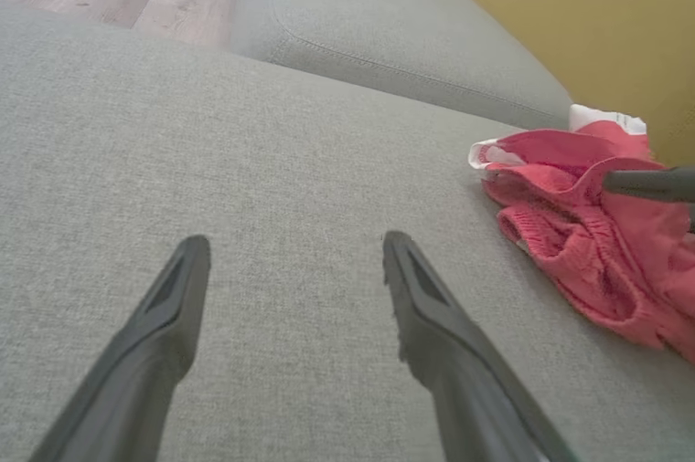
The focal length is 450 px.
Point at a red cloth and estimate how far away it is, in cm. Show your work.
Location: (637, 272)
Edge pixels: (575, 307), (688, 217)
Size in pixels = sqrt((688 - 575)^2 + (307 - 217)^2) = 144 px
Actual size: about 7.2 cm
Depth = focal length * actual size / size in pixels = 450 * 7.2 / 144 = 22.5 cm
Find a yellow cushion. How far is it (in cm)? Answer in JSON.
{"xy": [678, 0], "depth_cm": 65.5}
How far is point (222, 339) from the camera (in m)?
0.177
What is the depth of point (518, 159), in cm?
28.3
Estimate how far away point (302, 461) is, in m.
0.154
